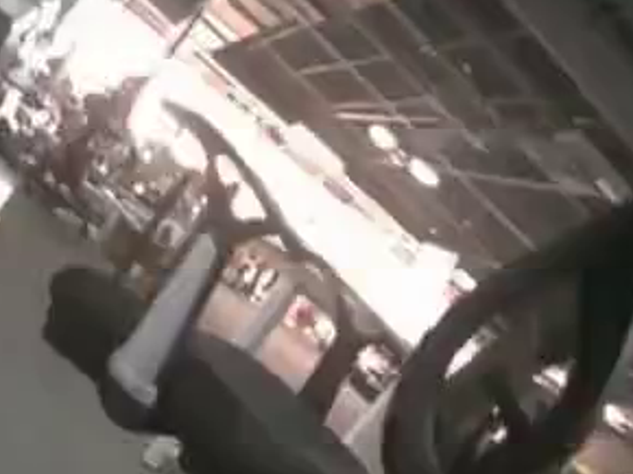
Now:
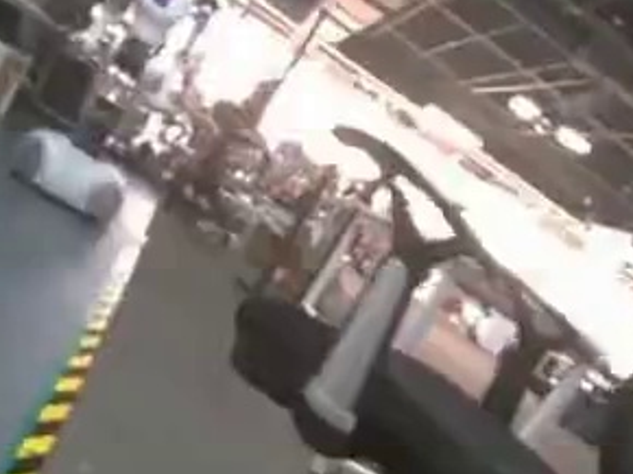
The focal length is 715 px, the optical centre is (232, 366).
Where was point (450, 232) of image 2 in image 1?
[260, 213]
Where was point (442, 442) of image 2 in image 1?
[243, 421]
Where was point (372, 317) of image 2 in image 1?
[179, 291]
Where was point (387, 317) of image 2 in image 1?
[195, 293]
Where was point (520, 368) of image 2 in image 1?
[338, 363]
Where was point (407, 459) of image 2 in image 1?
[208, 436]
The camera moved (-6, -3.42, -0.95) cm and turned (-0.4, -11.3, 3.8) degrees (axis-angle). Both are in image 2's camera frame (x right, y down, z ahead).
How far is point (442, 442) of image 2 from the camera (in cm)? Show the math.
Match in image 1: (243, 421)
Lens distortion: small
Corrected for the turn = (243, 421) rotated by (0.4, 11.3, -3.8) degrees = (390, 412)
Shift in x = 390 - 442 = -52 px
Pixels from centre = 390 - 232 = 158 px
Depth = (focal length * move right - pixels from centre * move ahead) / shift = (715 * (-6) - 158 * (-0.95)) / (-52) = (-4290 - (-150.1)) / (-52) = -4139.9 / (-52) = 79.6 cm
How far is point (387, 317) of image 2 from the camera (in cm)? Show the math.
Match in image 1: (195, 293)
Lens distortion: small
Corrected for the turn = (195, 293) rotated by (0.4, 11.3, -3.8) degrees = (332, 285)
Shift in x = 332 - 387 = -55 px
Pixels from centre = 332 - 232 = 100 px
Depth = (focal length * move right - pixels from centre * move ahead) / shift = (715 * (-6) - 100 * (-0.95)) / (-55) = (-4290 - (-95)) / (-55) = -4195 / (-55) = 76.3 cm
